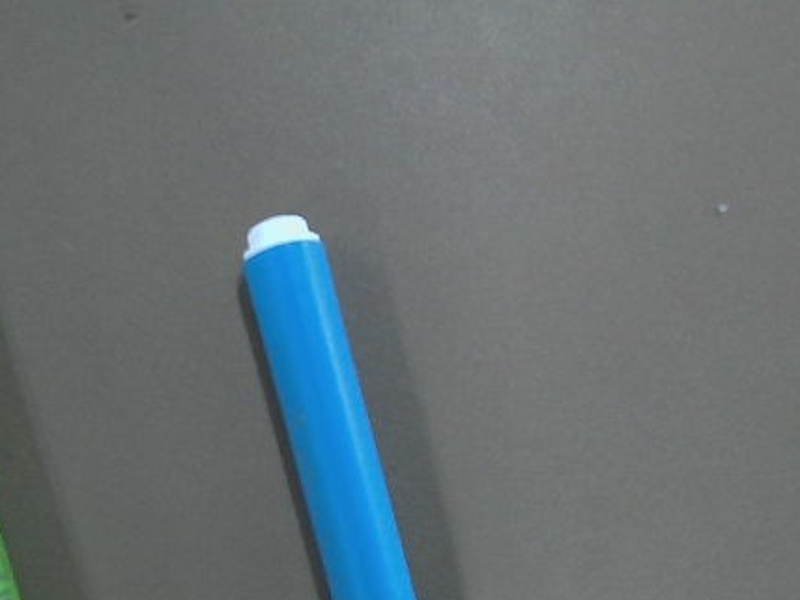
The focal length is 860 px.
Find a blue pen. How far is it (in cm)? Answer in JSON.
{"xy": [290, 279], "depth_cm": 15.6}
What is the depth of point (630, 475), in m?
0.17
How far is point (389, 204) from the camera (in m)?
0.17
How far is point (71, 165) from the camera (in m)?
0.17
